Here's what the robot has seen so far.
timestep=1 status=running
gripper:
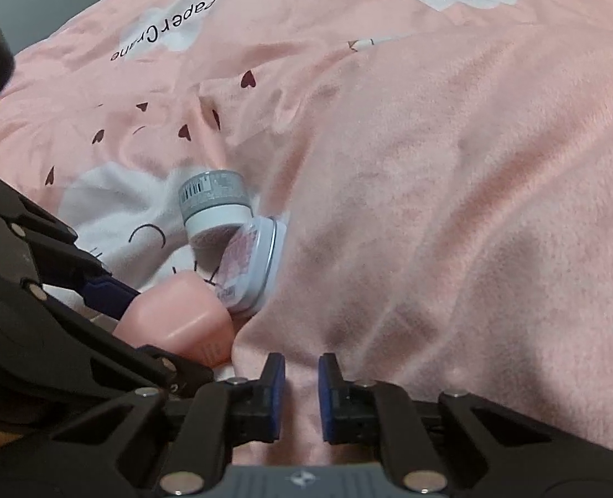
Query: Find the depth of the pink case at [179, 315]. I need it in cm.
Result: around 18.4 cm
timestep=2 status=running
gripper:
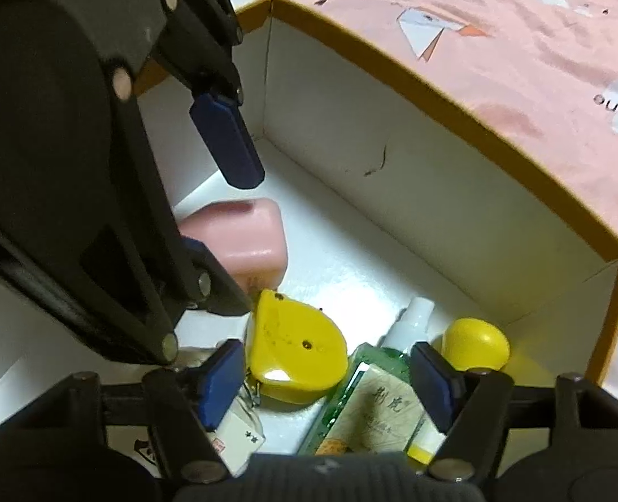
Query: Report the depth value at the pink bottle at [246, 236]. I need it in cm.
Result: around 19.9 cm
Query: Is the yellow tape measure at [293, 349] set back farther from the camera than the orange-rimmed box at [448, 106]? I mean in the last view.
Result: yep
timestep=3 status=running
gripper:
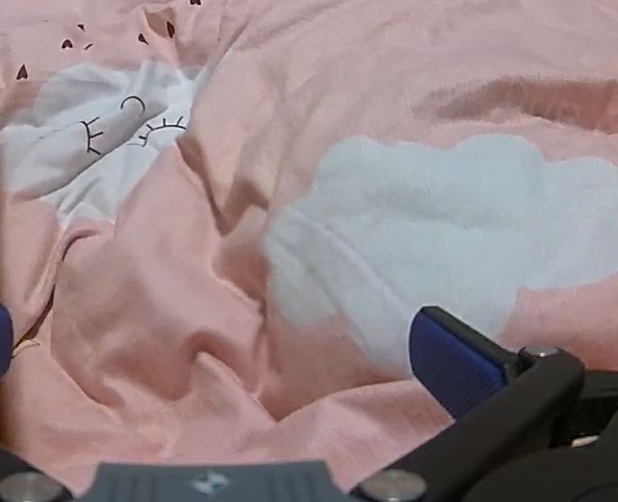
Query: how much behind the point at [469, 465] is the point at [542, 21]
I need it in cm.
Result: around 28.6 cm
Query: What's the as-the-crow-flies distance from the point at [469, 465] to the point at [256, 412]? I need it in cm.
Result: around 20.8 cm
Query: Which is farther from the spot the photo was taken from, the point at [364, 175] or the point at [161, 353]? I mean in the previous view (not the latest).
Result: the point at [364, 175]
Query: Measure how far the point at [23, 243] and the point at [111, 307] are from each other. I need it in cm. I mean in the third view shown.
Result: around 9.1 cm
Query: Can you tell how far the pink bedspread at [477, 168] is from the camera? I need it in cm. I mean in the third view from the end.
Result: around 12.2 cm
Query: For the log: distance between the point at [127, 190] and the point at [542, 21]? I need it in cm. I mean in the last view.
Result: around 29.1 cm
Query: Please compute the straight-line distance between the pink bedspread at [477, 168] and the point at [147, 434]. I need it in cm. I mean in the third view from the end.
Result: around 11.7 cm
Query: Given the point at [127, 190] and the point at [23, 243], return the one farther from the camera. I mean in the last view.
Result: the point at [127, 190]
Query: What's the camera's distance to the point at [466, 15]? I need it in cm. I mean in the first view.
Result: around 37.6 cm
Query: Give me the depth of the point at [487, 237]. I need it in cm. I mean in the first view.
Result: around 10.6 cm
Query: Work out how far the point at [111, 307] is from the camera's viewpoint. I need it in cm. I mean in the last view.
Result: around 29.8 cm
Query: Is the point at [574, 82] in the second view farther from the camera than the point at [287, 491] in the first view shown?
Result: yep
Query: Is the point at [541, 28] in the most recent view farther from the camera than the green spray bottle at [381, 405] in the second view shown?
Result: yep
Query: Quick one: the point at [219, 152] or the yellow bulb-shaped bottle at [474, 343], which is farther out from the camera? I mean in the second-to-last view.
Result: the yellow bulb-shaped bottle at [474, 343]
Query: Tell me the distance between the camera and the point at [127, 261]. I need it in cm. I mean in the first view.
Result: around 22.2 cm
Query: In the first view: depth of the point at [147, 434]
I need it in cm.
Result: around 7.2 cm
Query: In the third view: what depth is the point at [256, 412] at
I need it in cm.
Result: around 26.5 cm
